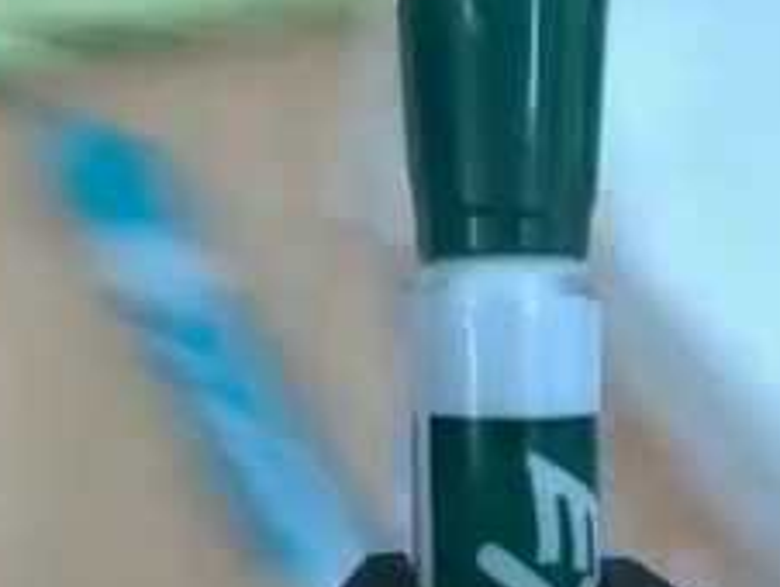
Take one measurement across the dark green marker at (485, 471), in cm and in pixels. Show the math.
Physical size ≈ 1.5 cm
Edges: (419, 471), (595, 471)
Size in pixels = 595 - 419 = 176 px
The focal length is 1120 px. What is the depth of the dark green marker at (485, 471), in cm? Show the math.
Distance from the camera = focal length * physical size / size in pixels = 1120 * 1.5 / 176 = 9.5 cm
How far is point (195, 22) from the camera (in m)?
0.241
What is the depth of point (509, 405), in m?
0.090
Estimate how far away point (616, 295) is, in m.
0.249
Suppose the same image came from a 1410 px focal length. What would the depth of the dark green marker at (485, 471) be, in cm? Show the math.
Distance from the camera = focal length * physical size / size in pixels = 1410 * 1.5 / 176 = 12.0 cm
